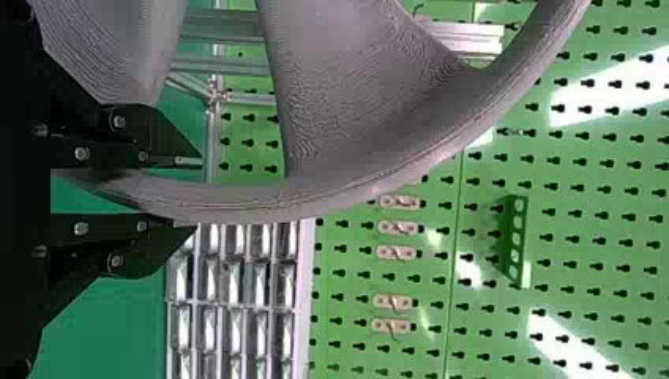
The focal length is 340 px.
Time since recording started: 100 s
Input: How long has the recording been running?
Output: 100 seconds
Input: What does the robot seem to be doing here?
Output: Gripping a large grey curved part
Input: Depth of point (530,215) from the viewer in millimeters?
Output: Approximately 590 mm.
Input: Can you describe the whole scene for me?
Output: A black gripper holds the rim of a large grey part with ridged surfaces and wide, curved blades or spokes. Behind it is a bright green pegboard with several small beige pieces and a green holder with holes attached to it. A pale grid-like rack with shiny compartments and some metal framing are also visible.
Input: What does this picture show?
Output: It shows a black gripper holding a curved grey part in front of a green pegboard wall.
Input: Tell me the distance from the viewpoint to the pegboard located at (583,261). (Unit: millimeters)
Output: Approximately 647 mm.
